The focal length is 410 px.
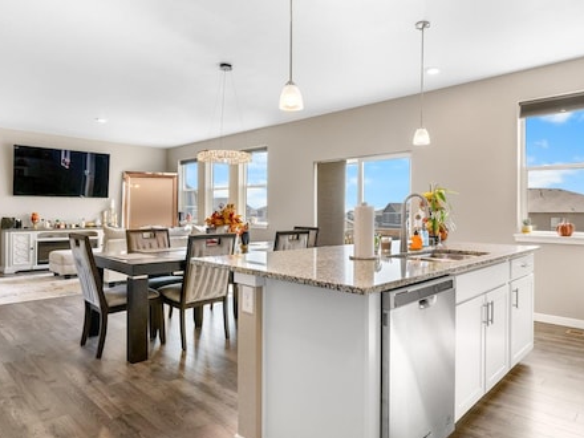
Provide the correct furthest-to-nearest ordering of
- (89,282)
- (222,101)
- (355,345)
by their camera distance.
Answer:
(222,101), (89,282), (355,345)

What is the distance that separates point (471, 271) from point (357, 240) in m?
0.64

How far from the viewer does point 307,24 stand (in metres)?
3.16

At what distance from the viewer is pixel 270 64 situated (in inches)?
161

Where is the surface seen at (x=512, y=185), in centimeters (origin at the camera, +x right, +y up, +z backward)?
(240, 37, -423)

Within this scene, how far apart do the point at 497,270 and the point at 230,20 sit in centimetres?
266

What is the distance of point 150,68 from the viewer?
429 centimetres

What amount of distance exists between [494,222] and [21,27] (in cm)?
480

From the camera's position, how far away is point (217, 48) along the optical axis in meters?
3.71

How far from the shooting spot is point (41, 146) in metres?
8.11

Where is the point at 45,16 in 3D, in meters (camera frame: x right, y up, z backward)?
(-1.86, 1.55, -3.16)

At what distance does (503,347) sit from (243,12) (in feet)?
9.74

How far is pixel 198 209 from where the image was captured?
887cm

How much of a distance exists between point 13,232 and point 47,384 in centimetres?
568

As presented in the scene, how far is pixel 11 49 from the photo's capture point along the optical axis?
12.6ft

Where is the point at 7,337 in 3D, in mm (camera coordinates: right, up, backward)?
(-2538, -1056, -3917)

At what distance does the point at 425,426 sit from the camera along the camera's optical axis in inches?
71.6

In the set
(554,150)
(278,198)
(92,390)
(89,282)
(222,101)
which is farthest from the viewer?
(278,198)

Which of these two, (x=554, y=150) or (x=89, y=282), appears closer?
(x=89, y=282)

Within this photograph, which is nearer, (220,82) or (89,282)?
(89,282)

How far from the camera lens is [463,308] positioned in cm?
211

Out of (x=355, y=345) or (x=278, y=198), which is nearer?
(x=355, y=345)

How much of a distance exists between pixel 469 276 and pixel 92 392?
8.01 ft
